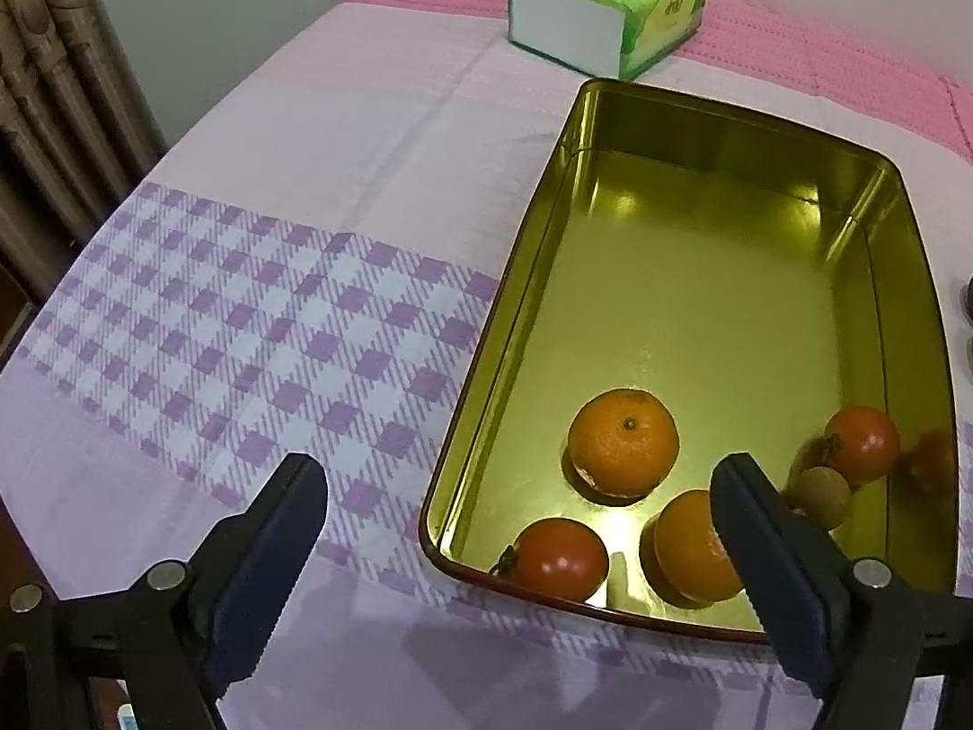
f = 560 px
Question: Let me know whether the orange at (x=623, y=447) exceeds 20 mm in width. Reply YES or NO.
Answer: YES

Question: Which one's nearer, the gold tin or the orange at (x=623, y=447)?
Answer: the orange

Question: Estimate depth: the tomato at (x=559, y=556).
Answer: 156 mm

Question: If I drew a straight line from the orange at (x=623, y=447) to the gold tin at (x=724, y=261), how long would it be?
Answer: 124 mm

